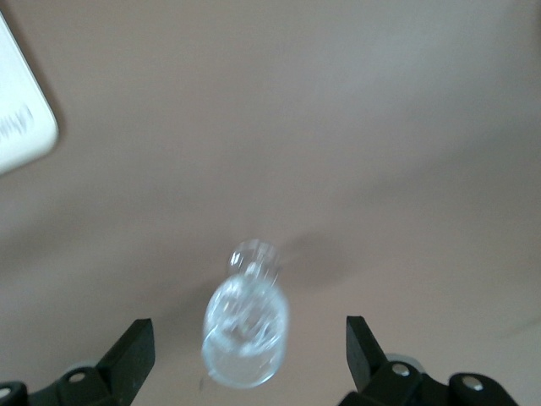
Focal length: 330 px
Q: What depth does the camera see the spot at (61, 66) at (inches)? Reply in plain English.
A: The spot at (61, 66) sits about 16.4 inches away.
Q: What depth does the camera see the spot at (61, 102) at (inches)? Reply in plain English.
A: The spot at (61, 102) sits about 16.7 inches away.
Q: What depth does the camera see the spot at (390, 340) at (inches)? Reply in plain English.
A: The spot at (390, 340) sits about 18.6 inches away.
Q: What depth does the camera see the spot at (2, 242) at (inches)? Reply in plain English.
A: The spot at (2, 242) sits about 17.8 inches away.
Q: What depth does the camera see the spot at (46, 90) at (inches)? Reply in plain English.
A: The spot at (46, 90) sits about 16.6 inches away.
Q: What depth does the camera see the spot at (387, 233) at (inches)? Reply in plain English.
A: The spot at (387, 233) sits about 17.7 inches away.
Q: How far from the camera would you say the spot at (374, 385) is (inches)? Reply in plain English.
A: That's 3.9 inches.
